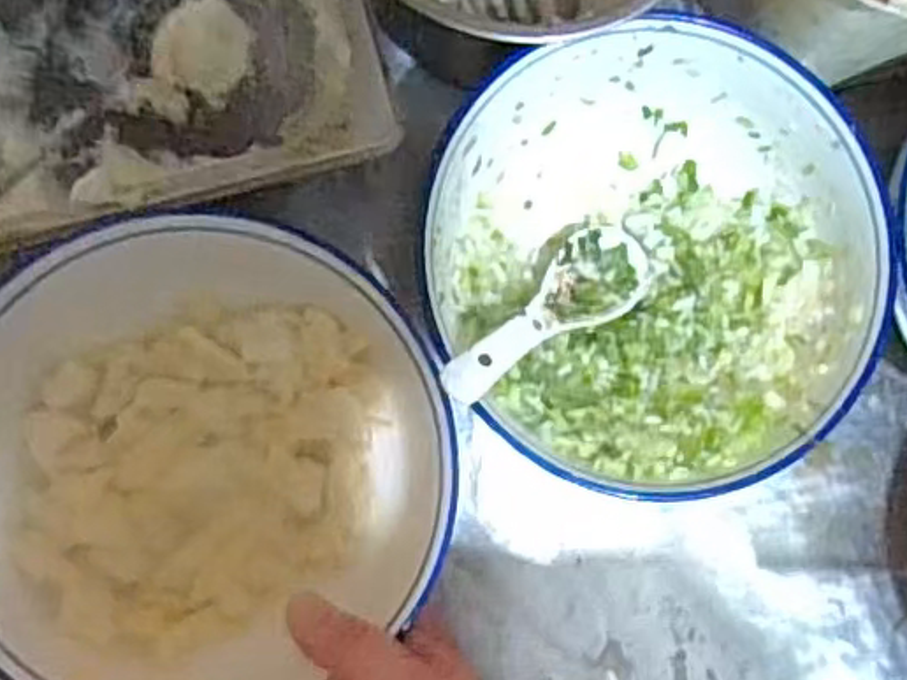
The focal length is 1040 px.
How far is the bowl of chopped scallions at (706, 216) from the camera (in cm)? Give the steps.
Endpoints: (658, 12), (655, 500)
True span ≈ 22.6 cm
Span in the image = √((658 − 655)² + (500 − 12)²) = 488 px
Depth = focal length × true span ÷ span in the image = 1040 × 22.6 ÷ 488 = 48.2 cm
